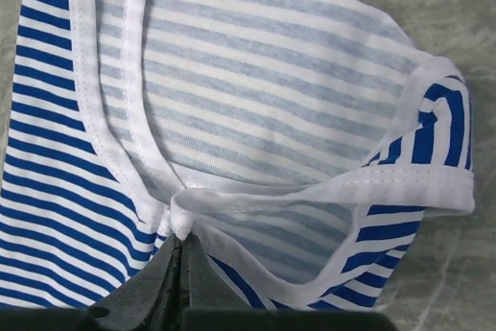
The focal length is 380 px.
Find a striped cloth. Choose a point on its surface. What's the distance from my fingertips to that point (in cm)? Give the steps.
Where the fingertips would meet: pixel (183, 243), depth ≈ 14.9 cm
Striped cloth: pixel (264, 117), depth ≈ 16.6 cm
Forward = object depth - fingertip depth = 16.6 - 14.9 = 1.7 cm
Right of the fingertips ≈ 3.5 cm
Down from the fingertips ≈ -5.3 cm
Distance = √(forward² + right² + down²) = √(1.7² + 3.5² + (-5.3)²) = 6.6 cm
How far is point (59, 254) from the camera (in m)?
0.21
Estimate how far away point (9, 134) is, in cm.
20.2
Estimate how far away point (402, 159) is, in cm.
14.1
